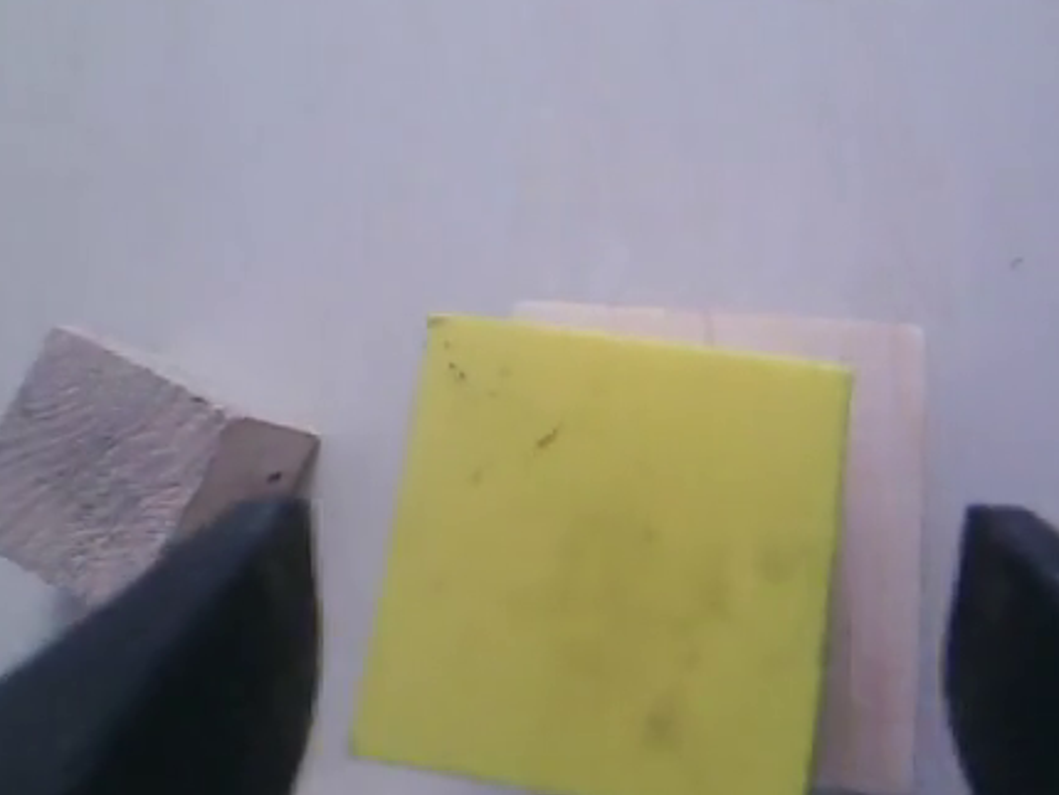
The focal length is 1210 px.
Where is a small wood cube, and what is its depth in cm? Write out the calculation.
Location: (109, 457)
Edges: (73, 593), (186, 385)
Apparent span = √((186 − 73)² + (593 − 385)²) = 237 px
Physical span ≈ 4.8 cm
Distance = focal length × physical span ÷ apparent span = 1210 × 4.8 ÷ 237 = 24.5 cm
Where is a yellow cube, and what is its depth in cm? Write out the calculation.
Location: (615, 544)
Edges: (394, 528), (824, 604)
Apparent span = √((824 − 394)² + (604 − 528)²) = 437 px
Physical span ≈ 5.7 cm
Distance = focal length × physical span ÷ apparent span = 1210 × 5.7 ÷ 437 = 15.8 cm
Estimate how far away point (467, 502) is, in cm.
16.2
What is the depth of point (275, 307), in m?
0.32
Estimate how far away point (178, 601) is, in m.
0.09
